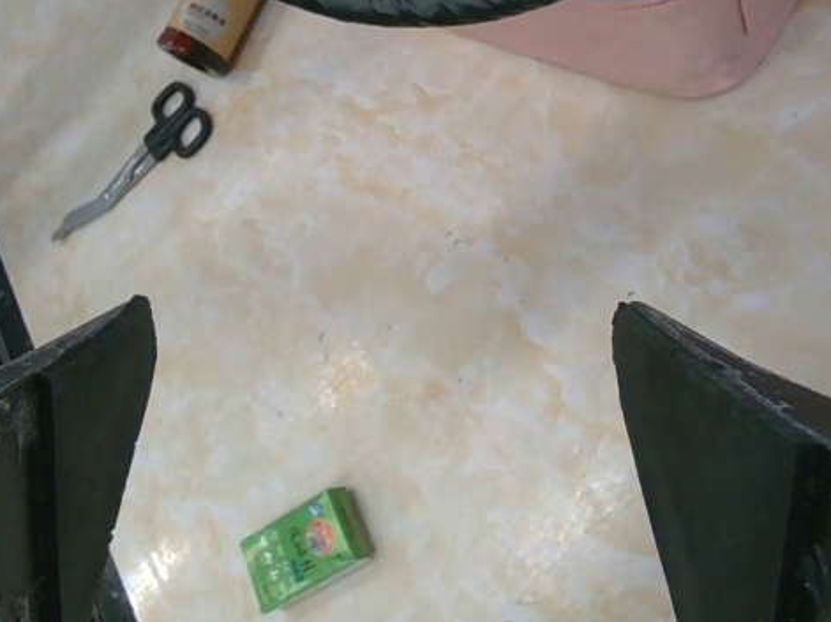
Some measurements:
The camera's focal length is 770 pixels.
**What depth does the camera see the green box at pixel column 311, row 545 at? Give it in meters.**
Looks like 0.349 meters.

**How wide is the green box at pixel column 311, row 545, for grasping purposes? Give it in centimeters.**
Best guess: 3.6 centimeters.

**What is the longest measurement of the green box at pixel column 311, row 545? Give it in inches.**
Maybe 2.4 inches.

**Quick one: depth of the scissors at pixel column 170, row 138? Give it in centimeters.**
50.5 centimeters.

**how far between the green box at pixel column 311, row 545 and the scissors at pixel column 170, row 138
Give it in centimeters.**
Best guess: 27.9 centimeters.

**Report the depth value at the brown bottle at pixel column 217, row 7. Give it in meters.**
0.474 meters, roughly.

